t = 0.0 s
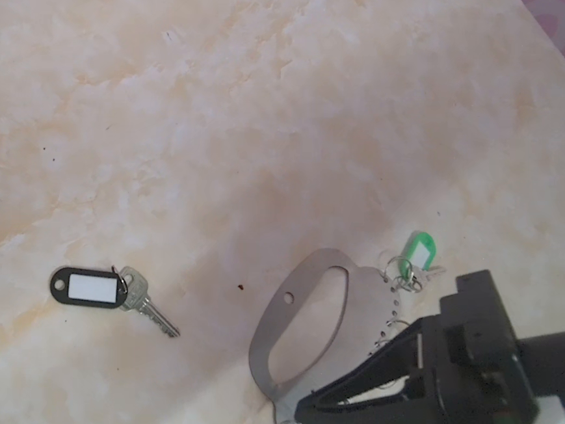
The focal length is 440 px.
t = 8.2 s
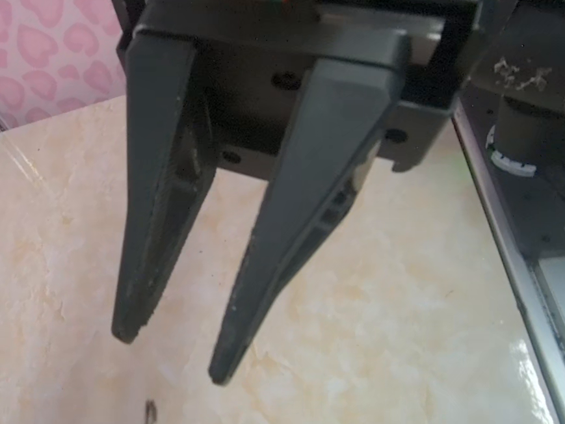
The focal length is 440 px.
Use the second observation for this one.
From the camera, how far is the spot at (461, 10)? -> Somewhere near 125 millimeters.
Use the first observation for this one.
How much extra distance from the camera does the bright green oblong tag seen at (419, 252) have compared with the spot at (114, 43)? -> By about 92 millimeters.
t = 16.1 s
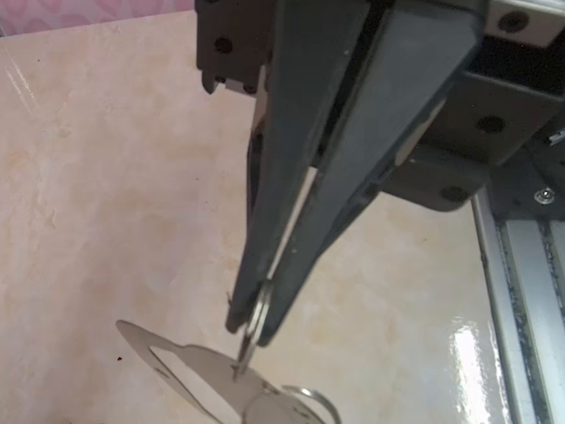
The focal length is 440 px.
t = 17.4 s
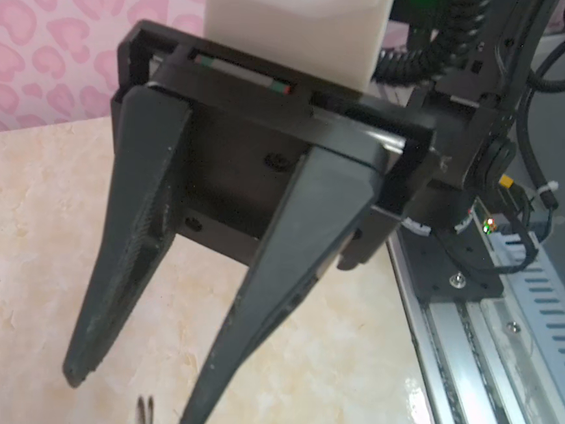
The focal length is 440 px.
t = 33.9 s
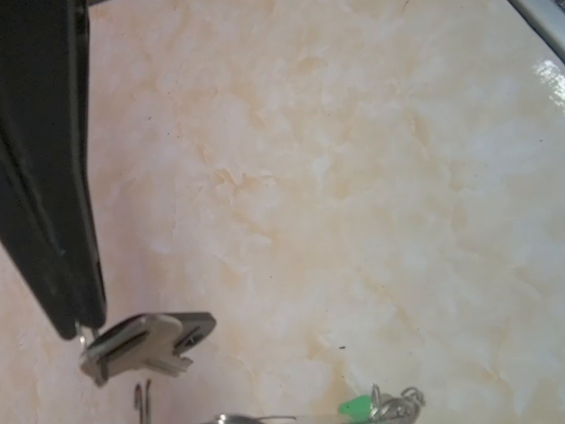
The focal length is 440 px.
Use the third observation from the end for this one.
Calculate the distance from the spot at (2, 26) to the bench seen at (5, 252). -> I'd say 526 millimeters.
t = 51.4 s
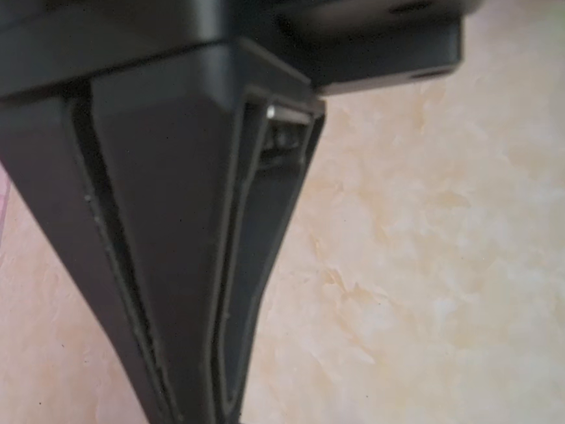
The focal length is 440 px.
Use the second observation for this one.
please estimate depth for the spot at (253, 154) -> Its depth is about 159 millimeters.
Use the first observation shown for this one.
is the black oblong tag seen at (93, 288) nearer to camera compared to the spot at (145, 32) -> Yep.
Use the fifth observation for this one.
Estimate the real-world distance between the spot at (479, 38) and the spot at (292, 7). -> ~142 millimeters
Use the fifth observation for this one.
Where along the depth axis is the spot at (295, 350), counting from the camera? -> 314 millimeters.
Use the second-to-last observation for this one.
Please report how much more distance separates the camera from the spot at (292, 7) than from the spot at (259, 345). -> Something like 74 millimeters.
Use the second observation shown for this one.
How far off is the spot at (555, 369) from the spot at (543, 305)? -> Close to 51 millimeters.
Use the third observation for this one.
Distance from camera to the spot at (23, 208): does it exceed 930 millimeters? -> Nope.
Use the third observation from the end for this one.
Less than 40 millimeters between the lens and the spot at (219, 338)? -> Nope.
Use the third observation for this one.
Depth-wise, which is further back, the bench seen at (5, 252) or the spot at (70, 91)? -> The spot at (70, 91) is the farther one.
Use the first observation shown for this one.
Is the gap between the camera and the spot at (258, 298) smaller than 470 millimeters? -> Yep.
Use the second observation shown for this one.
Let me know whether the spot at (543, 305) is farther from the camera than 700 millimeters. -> Nope.
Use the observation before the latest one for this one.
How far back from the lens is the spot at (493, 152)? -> Roughly 309 millimeters from the viewpoint.
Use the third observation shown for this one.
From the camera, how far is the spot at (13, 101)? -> It's roughly 602 millimeters from the lens.
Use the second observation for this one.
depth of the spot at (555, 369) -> Looks like 375 millimeters.
